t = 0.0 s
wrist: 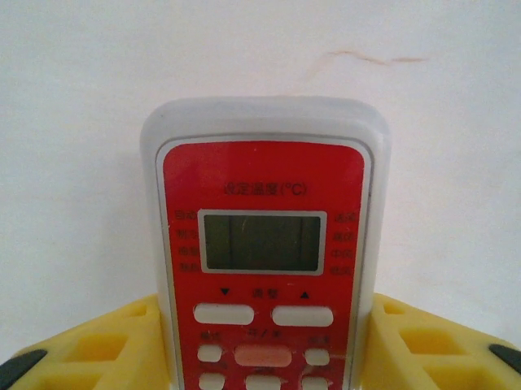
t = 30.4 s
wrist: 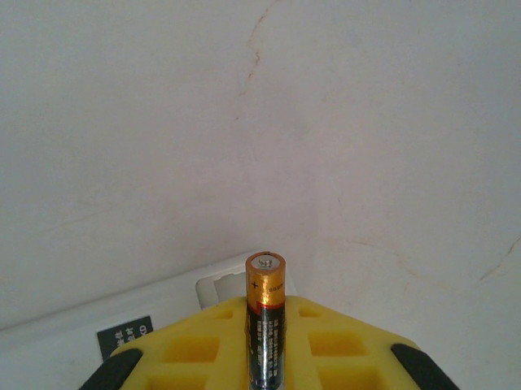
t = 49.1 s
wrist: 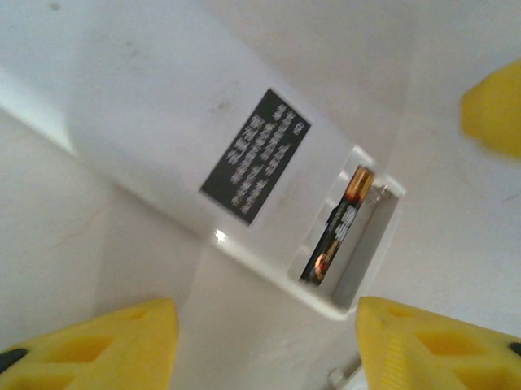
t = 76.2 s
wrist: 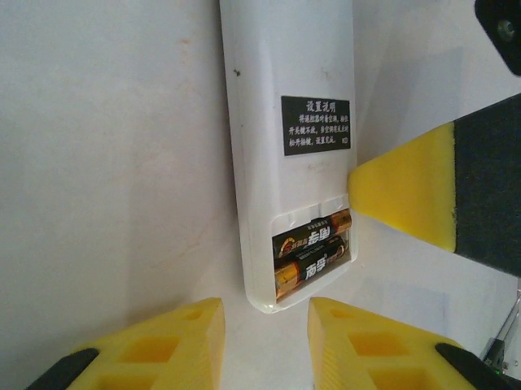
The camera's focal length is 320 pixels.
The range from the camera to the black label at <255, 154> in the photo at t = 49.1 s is 9.0 centimetres.
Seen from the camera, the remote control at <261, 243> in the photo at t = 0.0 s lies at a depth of 7.2 centimetres.
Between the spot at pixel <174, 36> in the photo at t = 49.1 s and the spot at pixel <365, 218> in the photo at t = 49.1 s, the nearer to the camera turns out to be the spot at pixel <174, 36> in the photo at t = 49.1 s.
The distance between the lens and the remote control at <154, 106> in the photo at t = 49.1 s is 7.9 centimetres.
